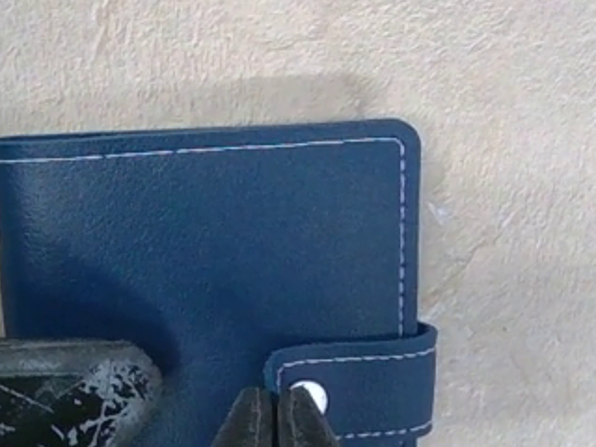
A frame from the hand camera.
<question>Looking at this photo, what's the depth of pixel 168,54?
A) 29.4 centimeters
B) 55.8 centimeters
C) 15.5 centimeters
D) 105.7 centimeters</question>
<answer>C) 15.5 centimeters</answer>
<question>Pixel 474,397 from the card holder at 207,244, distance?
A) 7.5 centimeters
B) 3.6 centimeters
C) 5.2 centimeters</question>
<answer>A) 7.5 centimeters</answer>
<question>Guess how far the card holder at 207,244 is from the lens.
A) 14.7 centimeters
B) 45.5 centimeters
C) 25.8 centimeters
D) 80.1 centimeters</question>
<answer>A) 14.7 centimeters</answer>
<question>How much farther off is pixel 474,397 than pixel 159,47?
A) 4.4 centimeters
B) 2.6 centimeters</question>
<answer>B) 2.6 centimeters</answer>
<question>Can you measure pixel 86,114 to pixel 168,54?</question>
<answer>1.9 centimeters</answer>
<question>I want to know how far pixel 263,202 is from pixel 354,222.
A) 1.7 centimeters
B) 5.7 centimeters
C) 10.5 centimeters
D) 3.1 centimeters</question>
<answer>A) 1.7 centimeters</answer>
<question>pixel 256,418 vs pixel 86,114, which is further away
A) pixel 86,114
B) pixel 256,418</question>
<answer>A) pixel 86,114</answer>
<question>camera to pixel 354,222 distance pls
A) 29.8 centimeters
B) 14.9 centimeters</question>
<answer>B) 14.9 centimeters</answer>
